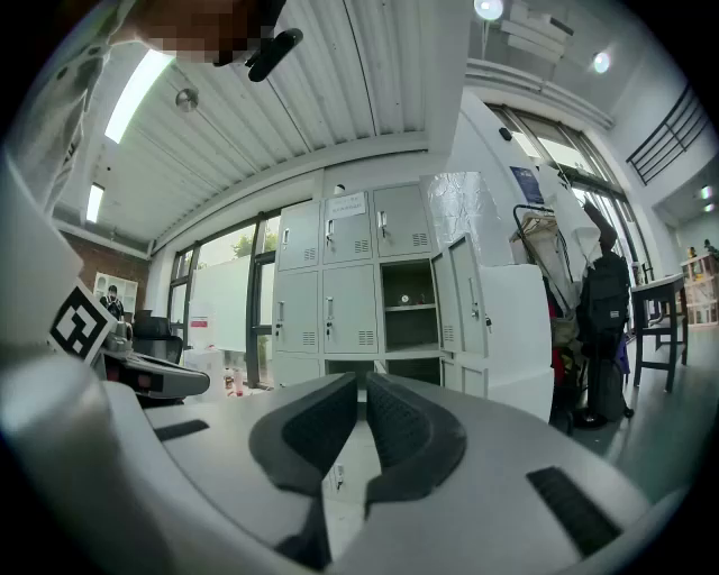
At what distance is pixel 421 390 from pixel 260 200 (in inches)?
97.98

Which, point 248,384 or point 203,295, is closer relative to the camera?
point 248,384

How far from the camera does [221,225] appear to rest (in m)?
2.17

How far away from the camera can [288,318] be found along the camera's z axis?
862 mm

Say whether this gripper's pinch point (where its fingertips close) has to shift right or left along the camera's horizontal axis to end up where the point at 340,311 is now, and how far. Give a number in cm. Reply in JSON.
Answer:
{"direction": "left", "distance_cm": 8.8}

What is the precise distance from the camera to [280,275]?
92.4 centimetres

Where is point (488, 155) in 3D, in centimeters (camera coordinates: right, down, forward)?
(134.4, -141.0, 126.2)

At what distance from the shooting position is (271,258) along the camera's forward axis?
1842mm

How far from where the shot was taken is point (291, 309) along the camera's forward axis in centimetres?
86.8

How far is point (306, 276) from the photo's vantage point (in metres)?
0.89

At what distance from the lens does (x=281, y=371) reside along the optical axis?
2.678 ft

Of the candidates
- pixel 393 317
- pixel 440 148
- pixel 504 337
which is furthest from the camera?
pixel 440 148

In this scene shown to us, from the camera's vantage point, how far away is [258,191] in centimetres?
178.4

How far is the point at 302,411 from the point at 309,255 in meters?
0.91

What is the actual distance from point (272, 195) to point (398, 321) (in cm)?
202.9

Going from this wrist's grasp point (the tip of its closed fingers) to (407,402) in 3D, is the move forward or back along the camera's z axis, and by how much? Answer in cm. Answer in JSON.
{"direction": "back", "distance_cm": 3.7}

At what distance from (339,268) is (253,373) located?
1718 millimetres

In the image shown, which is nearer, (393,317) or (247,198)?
(393,317)

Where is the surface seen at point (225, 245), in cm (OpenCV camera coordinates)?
(-216.0, -69.4, 224.6)

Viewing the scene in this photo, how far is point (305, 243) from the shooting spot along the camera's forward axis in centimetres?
92.9

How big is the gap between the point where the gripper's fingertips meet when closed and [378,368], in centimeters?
68.8

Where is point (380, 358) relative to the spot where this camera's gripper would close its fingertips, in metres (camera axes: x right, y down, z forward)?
(0.094, 0.261, 0.621)

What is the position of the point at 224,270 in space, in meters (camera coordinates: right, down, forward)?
(-2.031, -0.279, 2.123)

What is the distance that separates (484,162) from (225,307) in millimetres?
3571

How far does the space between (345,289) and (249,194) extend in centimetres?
208.5

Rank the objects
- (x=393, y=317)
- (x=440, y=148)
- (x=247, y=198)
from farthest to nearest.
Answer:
(x=247, y=198) → (x=440, y=148) → (x=393, y=317)

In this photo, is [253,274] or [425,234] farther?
[253,274]
